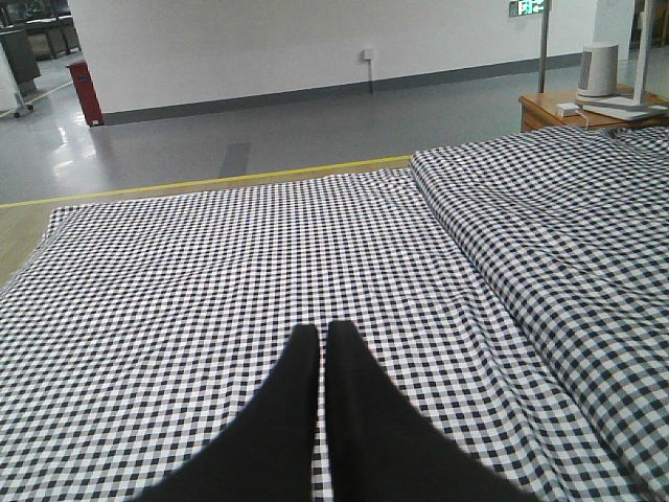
(1) Between pixel column 206, row 214 and pixel column 632, row 324, which is further from where the shot was taken?
Solution: pixel column 206, row 214
(2) please estimate depth for pixel column 202, row 347
Solution: 84 centimeters
(3) I want to know how far pixel column 473, row 438 is from the camera.
Solution: 62 centimeters
